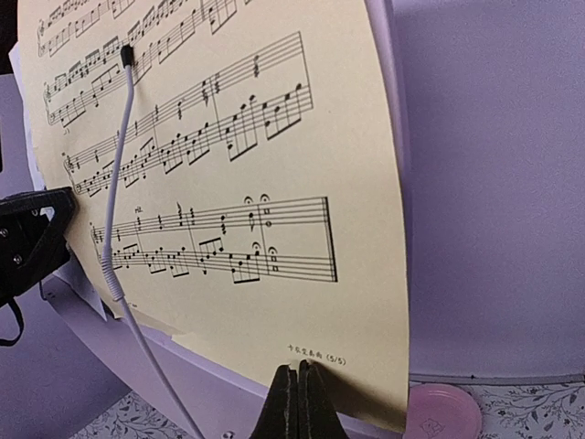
how much farther is pixel (48, 379) compared to pixel (61, 101)
Options: 0.423 m | 0.874 m
0.423 m
Compute the depth of pixel (494, 128) in camera coordinates.
Options: 0.419 m | 0.097 m | 0.047 m | 0.202 m
0.419 m
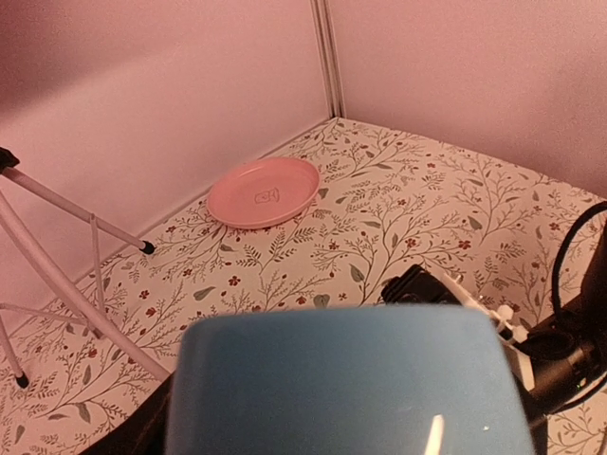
Compute the depth of pixel (36, 281) in camera coordinates.
Options: 0.221 m | 0.437 m
0.437 m
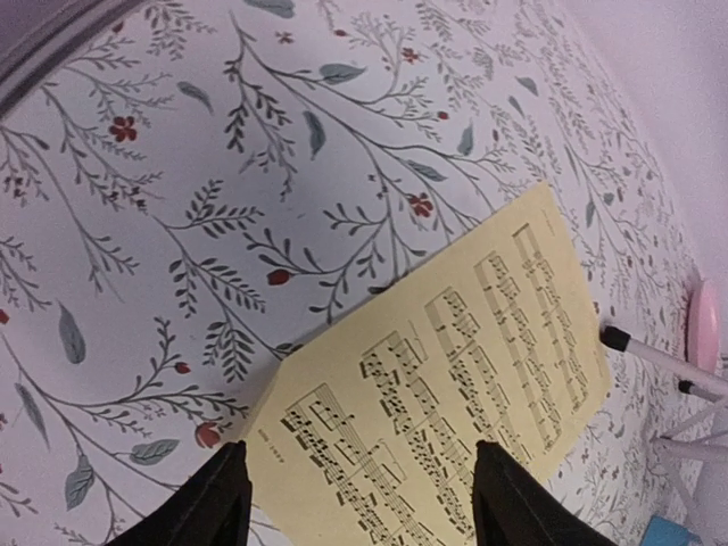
Compute the depth of pixel (439, 362) in camera coordinates.
Options: 0.350 m | 0.216 m | 0.569 m | 0.133 m
0.216 m
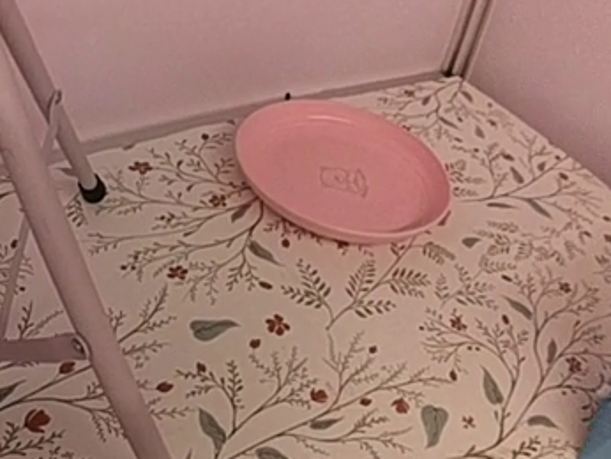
Compute the depth of pixel (414, 76) in camera coordinates.
Options: 0.797 m | 1.976 m | 1.255 m | 3.111 m
0.797 m
